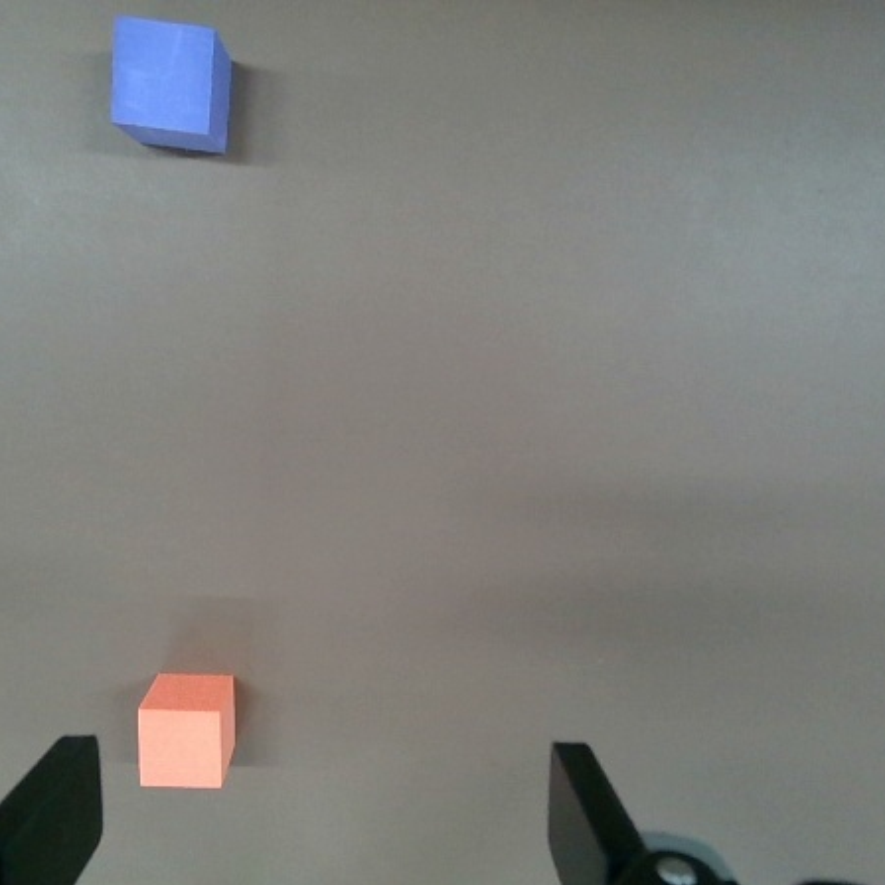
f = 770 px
Compared with the jaws, the blue block seen at (172, 68) is off to the left.
Ignoring sideways offset, the blue block seen at (172, 68) is ahead of the fingertips along the tool axis by 325 mm.
Straight-line range from the fingertips to the orange block seen at (186, 716): 429 mm.
In this camera frame, the fingers aim at the blue block seen at (172, 68) once they move up.
